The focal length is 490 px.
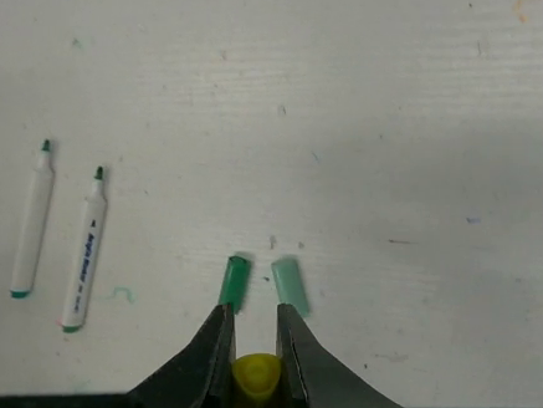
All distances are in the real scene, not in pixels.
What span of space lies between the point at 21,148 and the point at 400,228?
23.7 centimetres

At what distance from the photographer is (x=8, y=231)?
323 mm

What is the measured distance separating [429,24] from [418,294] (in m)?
0.117

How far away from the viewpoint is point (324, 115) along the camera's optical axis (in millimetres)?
230

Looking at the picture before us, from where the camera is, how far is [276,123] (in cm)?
23.9

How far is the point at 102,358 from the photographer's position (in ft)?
1.014

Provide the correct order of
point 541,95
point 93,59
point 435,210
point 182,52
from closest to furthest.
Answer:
point 541,95
point 435,210
point 182,52
point 93,59

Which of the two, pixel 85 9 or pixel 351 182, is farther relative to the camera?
pixel 85 9

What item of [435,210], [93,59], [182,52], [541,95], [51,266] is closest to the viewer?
[541,95]

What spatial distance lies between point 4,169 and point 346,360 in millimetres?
246

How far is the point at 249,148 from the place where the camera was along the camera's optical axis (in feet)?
0.809

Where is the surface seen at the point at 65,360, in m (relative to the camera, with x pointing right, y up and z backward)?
(-0.141, -0.106, -0.323)

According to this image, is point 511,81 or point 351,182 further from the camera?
point 351,182

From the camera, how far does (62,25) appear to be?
10.98 inches

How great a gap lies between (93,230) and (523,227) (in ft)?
0.740

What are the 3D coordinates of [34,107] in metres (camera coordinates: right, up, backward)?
(-0.145, 0.059, -0.297)

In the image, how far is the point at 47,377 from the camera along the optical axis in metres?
0.333

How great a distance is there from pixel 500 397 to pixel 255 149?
16.3 cm

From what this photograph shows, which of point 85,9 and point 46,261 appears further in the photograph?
point 46,261

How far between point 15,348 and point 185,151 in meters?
0.208

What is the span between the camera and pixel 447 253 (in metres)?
0.218

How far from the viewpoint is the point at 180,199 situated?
0.267m

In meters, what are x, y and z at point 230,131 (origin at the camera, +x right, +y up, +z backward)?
(-0.021, 0.036, -0.249)
